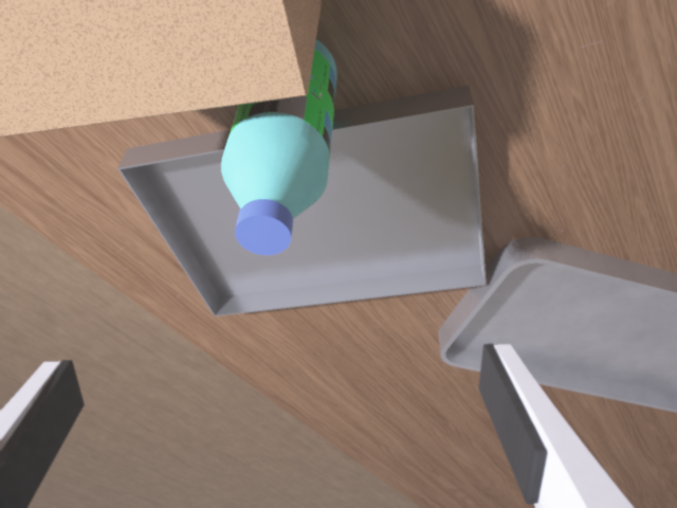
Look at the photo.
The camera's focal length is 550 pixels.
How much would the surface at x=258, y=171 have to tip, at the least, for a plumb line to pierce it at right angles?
approx. 61°

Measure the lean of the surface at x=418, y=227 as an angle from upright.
approx. 90°

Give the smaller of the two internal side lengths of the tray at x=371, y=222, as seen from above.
approx. 20 centimetres

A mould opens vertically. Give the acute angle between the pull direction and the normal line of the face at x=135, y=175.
approx. 90°

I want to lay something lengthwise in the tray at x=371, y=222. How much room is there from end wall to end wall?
approx. 28 centimetres

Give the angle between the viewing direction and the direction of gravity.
approx. 47°

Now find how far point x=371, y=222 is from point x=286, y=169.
approx. 22 centimetres

